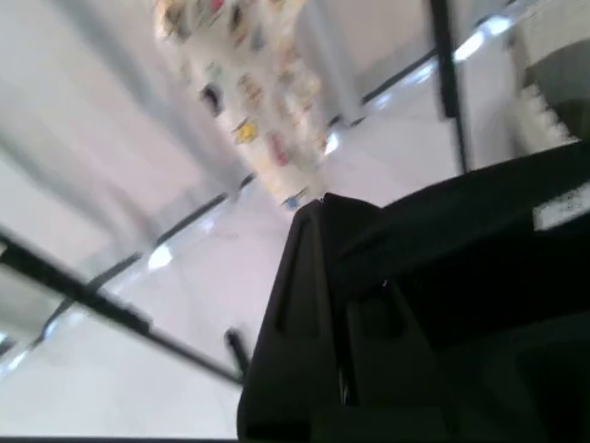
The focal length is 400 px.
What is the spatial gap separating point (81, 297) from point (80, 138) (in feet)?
2.481

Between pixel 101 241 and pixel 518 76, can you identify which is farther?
pixel 101 241

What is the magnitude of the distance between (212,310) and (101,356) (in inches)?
17.17

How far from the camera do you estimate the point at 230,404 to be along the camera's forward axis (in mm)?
1071

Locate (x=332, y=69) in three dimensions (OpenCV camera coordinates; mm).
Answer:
(125, -508, 1340)

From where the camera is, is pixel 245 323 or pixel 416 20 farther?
pixel 416 20

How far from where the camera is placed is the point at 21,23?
94.9 cm

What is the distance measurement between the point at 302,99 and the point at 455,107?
0.990ft

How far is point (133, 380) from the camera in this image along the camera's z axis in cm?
123.1

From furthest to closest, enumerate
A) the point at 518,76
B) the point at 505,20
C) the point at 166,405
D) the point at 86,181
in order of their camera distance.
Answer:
the point at 505,20
the point at 86,181
the point at 166,405
the point at 518,76

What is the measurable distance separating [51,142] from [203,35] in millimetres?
1048

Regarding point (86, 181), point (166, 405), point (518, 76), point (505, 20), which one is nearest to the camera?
point (518, 76)

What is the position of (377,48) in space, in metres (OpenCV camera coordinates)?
(0.297, -0.620, 1.435)

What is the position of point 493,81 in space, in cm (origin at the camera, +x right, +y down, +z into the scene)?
(67.8, -47.7, 136.8)

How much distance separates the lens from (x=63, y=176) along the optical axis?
1.241 m

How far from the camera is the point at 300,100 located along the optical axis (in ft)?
2.000

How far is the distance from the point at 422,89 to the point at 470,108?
0.215 m

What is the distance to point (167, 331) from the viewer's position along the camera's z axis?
4.261 feet

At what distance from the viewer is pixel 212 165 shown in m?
1.417

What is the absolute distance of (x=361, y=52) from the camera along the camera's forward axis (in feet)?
4.648

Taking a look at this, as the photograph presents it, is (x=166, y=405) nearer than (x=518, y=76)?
No

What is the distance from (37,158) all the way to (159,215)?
1.481 feet

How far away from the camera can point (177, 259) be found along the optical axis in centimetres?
147.5
